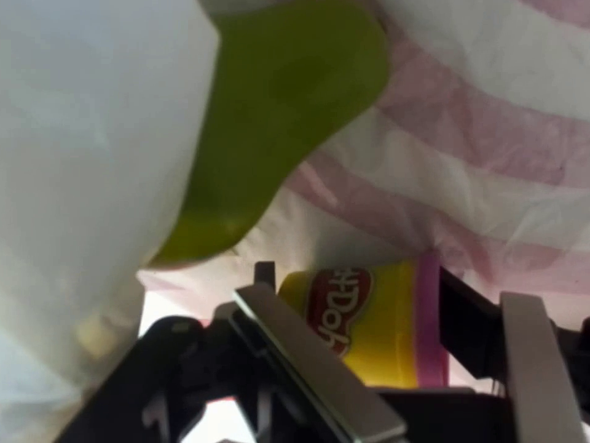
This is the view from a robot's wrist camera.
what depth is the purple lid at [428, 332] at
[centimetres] 14 centimetres
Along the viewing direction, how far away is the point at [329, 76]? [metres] 0.11 metres
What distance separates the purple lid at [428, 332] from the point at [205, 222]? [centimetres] 8 centimetres
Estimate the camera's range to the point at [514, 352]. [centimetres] 10 centimetres
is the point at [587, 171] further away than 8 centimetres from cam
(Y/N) Y
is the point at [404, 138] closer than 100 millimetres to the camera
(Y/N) N
